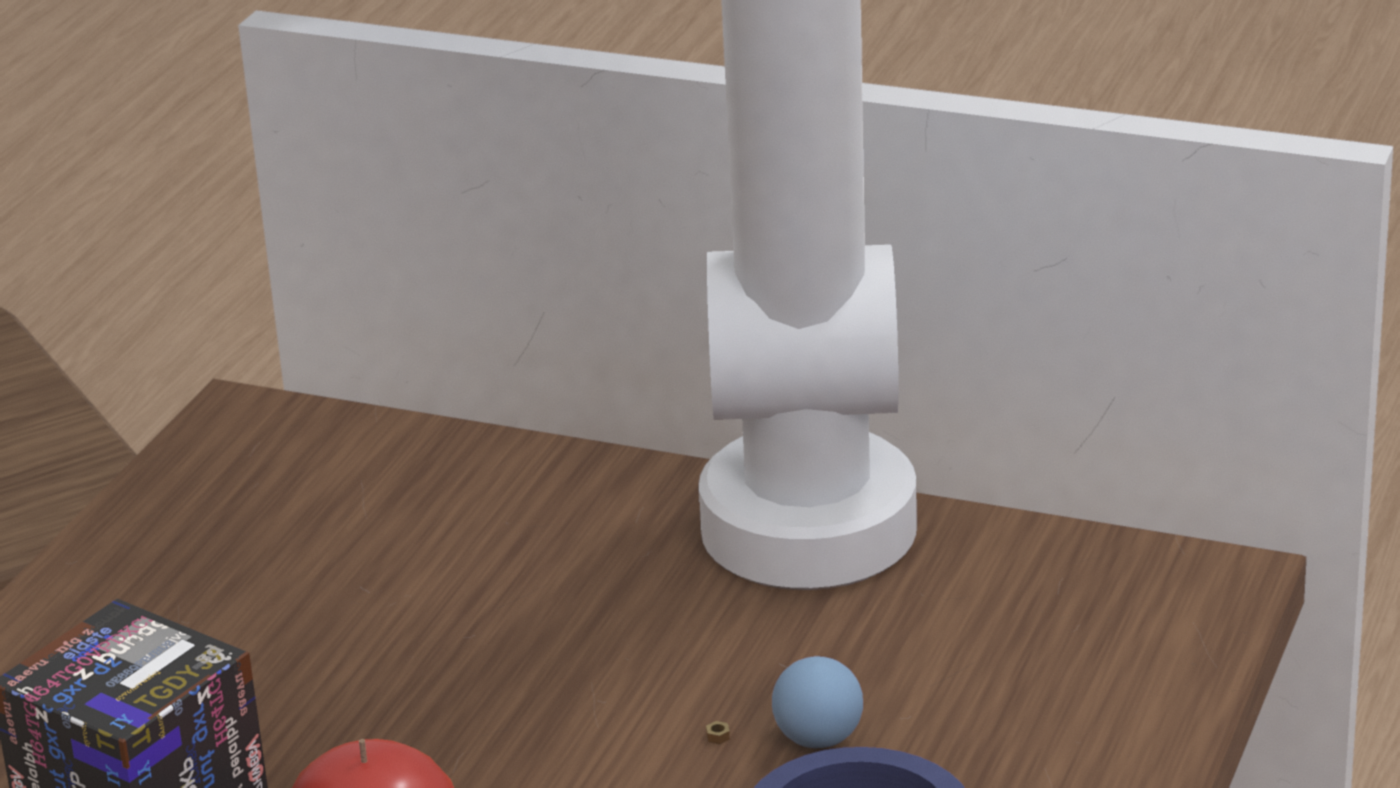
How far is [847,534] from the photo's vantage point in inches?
60.81

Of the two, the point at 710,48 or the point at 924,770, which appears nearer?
the point at 924,770

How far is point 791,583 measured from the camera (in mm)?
1556

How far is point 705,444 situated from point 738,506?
21.9cm

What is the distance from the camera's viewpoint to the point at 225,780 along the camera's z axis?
1.347 meters

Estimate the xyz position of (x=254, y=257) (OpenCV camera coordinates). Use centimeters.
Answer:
(-51.0, -15.6, 380.4)

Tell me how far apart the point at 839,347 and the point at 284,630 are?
292 millimetres

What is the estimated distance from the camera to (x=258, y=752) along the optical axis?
1360 millimetres

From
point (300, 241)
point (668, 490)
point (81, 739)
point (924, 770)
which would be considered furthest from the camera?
point (300, 241)

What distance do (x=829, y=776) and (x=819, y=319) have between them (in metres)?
0.220

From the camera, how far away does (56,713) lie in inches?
51.46

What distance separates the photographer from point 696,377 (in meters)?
1.760

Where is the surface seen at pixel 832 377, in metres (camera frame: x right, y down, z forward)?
(0.060, -0.008, 1.514)

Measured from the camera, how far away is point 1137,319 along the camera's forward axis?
1.644m

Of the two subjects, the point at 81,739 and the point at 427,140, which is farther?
the point at 427,140

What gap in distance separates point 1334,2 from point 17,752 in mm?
3209

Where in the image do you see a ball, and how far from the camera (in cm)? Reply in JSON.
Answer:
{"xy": [817, 702], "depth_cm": 142.9}

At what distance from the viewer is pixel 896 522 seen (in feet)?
5.123
